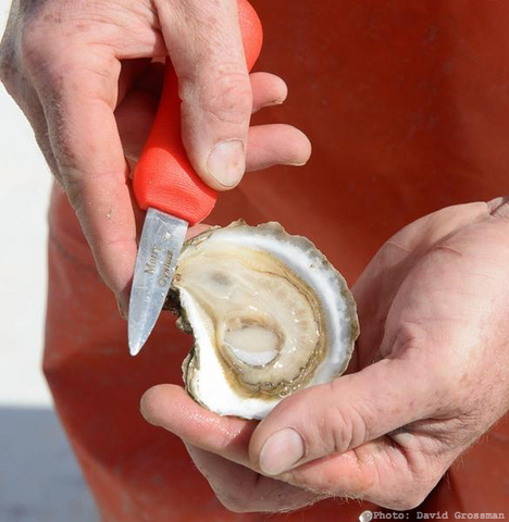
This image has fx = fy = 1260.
Looking at the picture, what's the actual width of the oyster?
0.061 metres
camera to the metal blade near 153,273 distance pls
0.418 metres
Let me know the depth of the oyster.
0.452 metres
I'm wondering how far the oyster near 260,317 is from the metal blade near 153,273.
0.052 metres
how long is the metal blade near 153,273 actually, not in the image
0.048 metres
